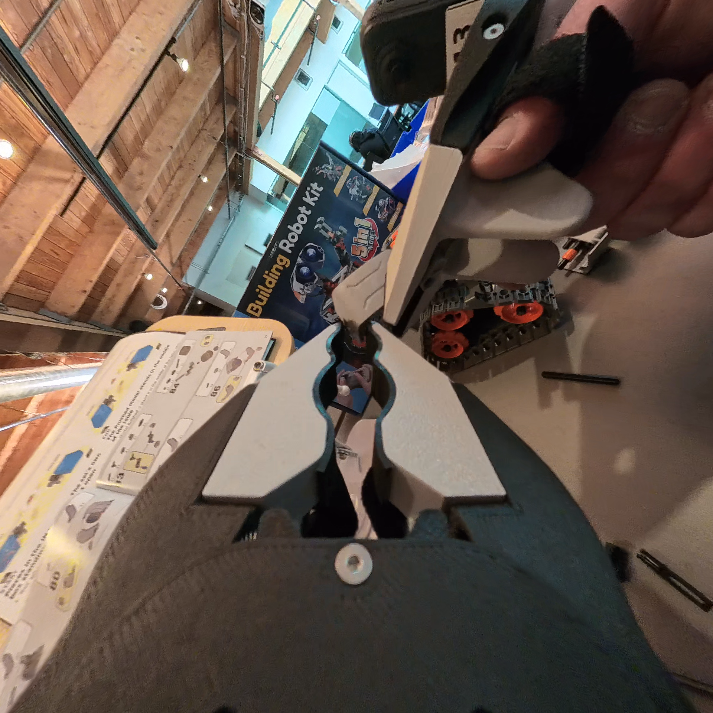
From the camera's viewpoint, is the spot at (702, 161) closer in than the grey table @ (578, 443)? Answer in JSON.
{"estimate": true}

From the camera's viewpoint, is the spot at (237, 44) closer in than the spot at (40, 210)? Answer in JSON.
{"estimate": false}

From the camera's viewpoint, is the black axle @ (580, 378) closer in than the spot at (290, 1)? Answer in JSON.
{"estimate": true}

From the camera's viewpoint, is the spot at (464, 134) closer in than the spot at (156, 326)? Answer in JSON.
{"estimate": true}

Camera-to-spot at (60, 313) range? Measure in centimetres. Roughly is fine. Answer in JSON.
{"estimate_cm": 357}

How far is the black axle @ (580, 378) located from the grey table @ (578, 443)? Measure in centimetres. Roughly is fine. Answer in JSON.
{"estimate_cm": 4}

Could you tell me how far apart the spot at (237, 44) and the spot at (156, 326) really are? Measure in centimetres. Roughly is fine. Answer in JSON.
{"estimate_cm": 574}

